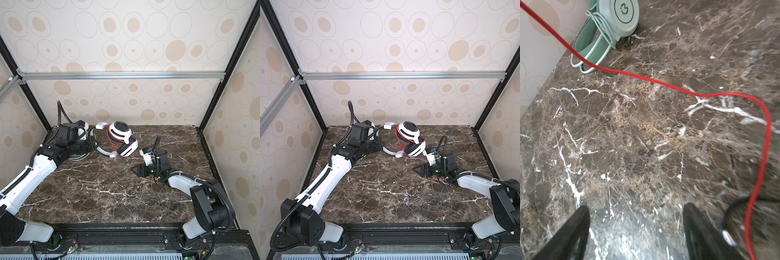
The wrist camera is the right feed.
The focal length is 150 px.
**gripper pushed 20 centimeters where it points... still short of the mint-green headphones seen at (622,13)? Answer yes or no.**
Yes.

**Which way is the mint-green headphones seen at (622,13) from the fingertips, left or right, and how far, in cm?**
2.7 centimeters to the left.

